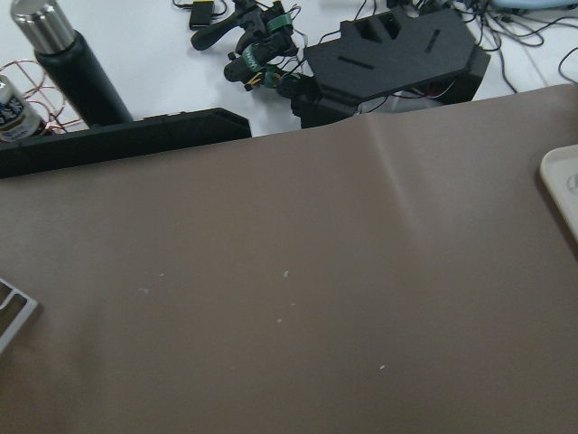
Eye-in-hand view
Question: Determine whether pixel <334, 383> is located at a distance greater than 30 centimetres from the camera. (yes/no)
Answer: Yes.

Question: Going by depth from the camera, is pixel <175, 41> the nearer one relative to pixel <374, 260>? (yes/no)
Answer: No.

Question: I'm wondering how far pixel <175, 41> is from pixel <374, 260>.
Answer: The direct distance between pixel <374, 260> and pixel <175, 41> works out to 58.6 centimetres.

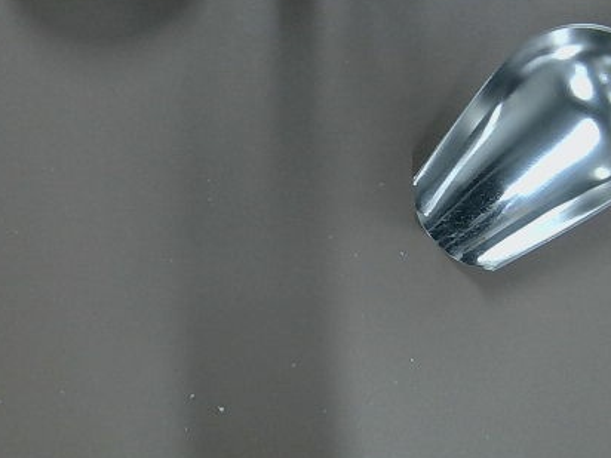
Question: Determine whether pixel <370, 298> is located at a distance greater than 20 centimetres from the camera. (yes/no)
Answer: Yes.

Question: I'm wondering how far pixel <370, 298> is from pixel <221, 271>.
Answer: The direct distance between pixel <221, 271> and pixel <370, 298> works out to 9.2 centimetres.

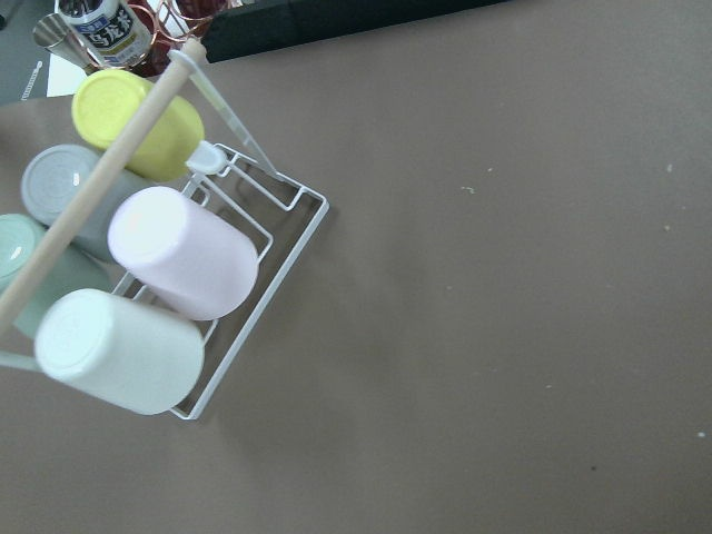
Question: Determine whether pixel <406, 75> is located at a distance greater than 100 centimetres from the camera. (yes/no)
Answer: No.

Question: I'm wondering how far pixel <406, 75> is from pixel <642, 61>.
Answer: The direct distance between pixel <642, 61> and pixel <406, 75> works out to 21.2 centimetres.

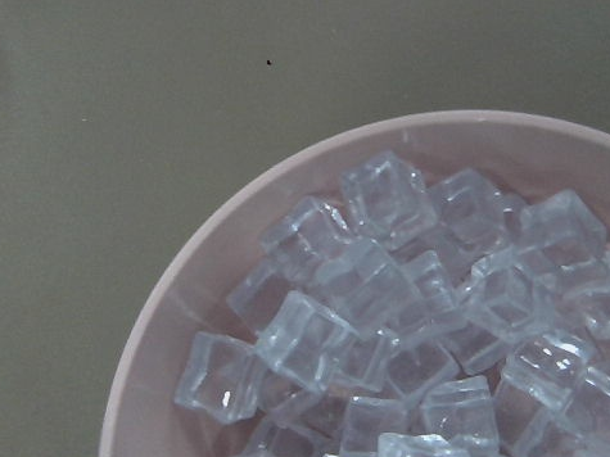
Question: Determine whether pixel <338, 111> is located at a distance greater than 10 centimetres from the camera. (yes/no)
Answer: Yes.

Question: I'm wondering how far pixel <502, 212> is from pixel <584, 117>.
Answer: The direct distance between pixel <584, 117> and pixel <502, 212> works out to 8.8 centimetres.

